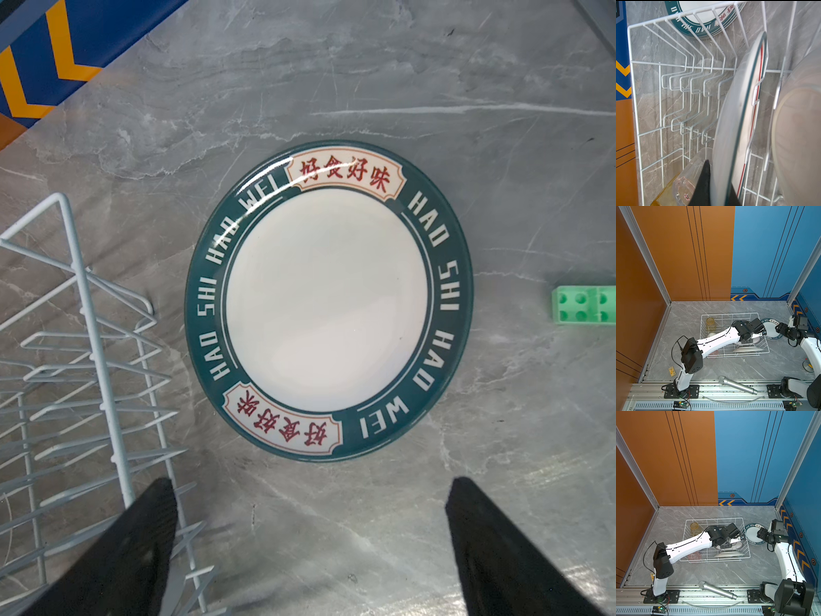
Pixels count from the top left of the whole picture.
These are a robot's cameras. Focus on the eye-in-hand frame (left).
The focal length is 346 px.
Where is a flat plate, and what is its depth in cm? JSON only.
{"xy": [327, 298], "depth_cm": 24.6}
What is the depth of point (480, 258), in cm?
23.0
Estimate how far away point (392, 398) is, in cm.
20.8
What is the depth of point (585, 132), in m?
0.222
